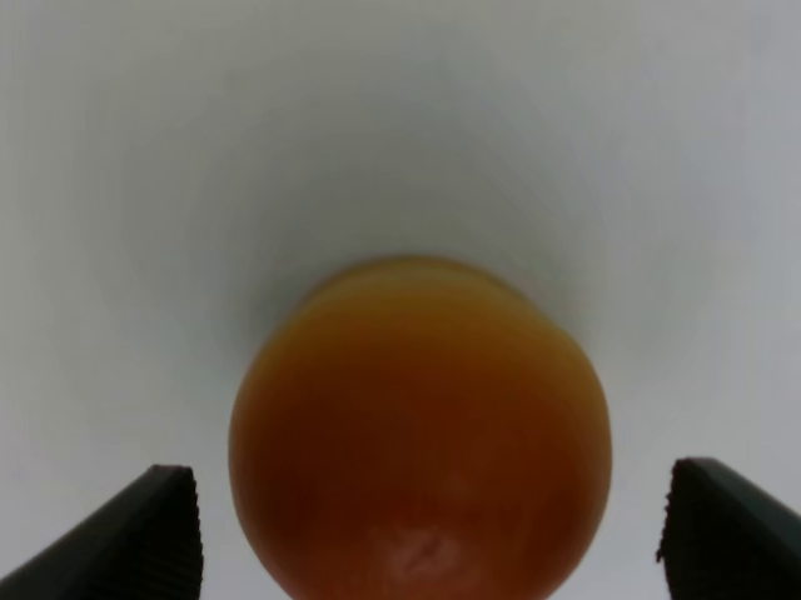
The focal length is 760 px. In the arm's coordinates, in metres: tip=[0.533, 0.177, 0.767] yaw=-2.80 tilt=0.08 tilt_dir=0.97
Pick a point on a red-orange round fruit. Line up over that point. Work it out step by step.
Red-orange round fruit: at (419, 431)
Where the gripper would land: (428, 490)
Gap right in the picture ~ -0.001 m
Gap up in the picture ~ 0.015 m
Picture right, in the arm's axes = (cos(yaw), sin(yaw)) = (cos(-2.80), sin(-2.80)) = (-0.942, -0.335)
Picture up, in the arm's axes = (-sin(yaw), cos(yaw)) = (0.335, -0.942)
Move = gap right * picture right + gap up * picture up = -0.001 * (-0.942, -0.335) + 0.015 * (0.335, -0.942) = (0.006, -0.014) m
Target = tip + move = (0.533, 0.177) + (0.006, -0.014) = (0.539, 0.163) m
Distance to move = sqrt(0.006**2 + (-0.014)**2) = 0.015 m
Lined up to begin with (within 0.02 m)? 0.015 < 0.02, so yes
